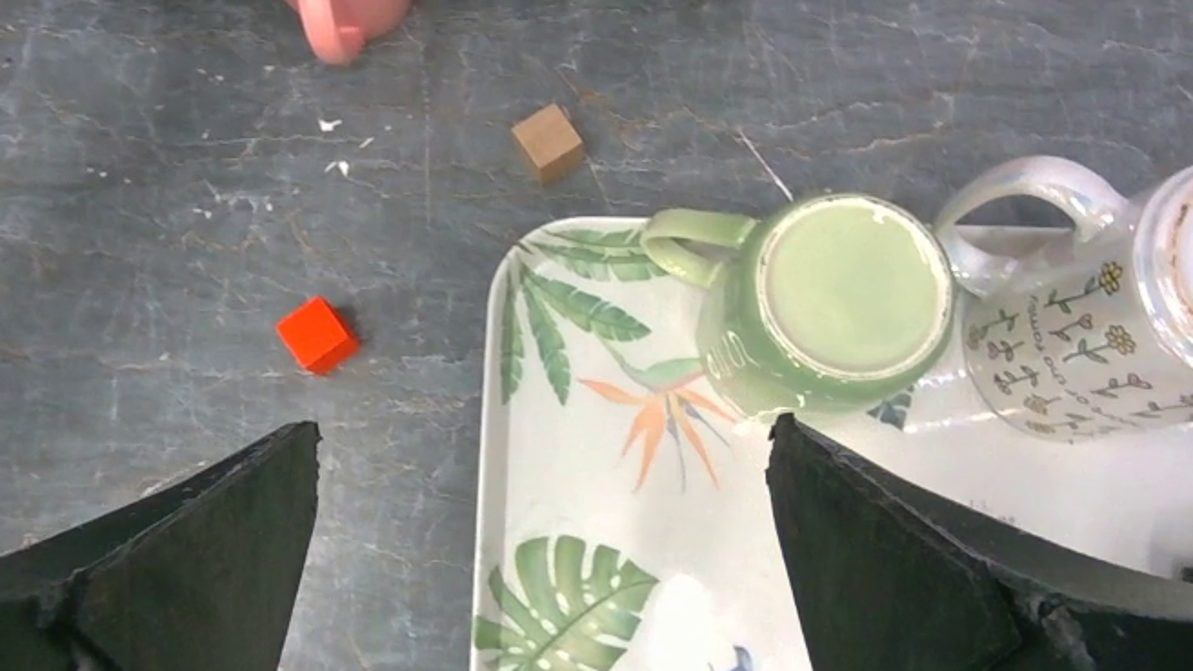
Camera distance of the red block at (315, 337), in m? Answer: It's 0.358 m away.
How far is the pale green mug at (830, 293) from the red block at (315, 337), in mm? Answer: Approximately 221 mm.
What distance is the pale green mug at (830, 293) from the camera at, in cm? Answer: Its depth is about 28.7 cm.
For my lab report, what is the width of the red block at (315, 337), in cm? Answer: It measures about 2.7 cm.
